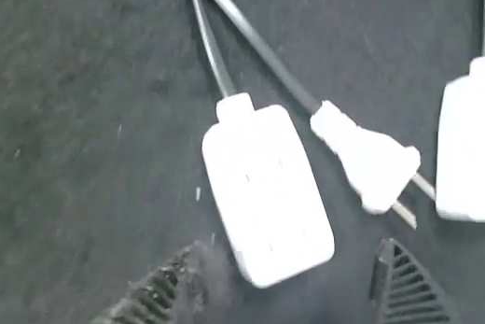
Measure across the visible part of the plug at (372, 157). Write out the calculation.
Real size ≈ 2.3 cm
Opposite edges: (354, 191), (384, 135)
Size in the image = sqrt((384 - 354)^2 + (191 - 135)^2) = 64 px
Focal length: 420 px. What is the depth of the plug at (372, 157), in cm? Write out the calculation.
Depth = focal length * real size / size in the image = 420 * 2.3 / 64 = 15.1 cm
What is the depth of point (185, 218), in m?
0.148
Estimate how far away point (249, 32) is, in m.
0.146
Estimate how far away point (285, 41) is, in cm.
15.0
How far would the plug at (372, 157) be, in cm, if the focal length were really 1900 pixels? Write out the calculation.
Depth = focal length * real size / size in the image = 1900 * 2.3 / 64 = 68.3 cm
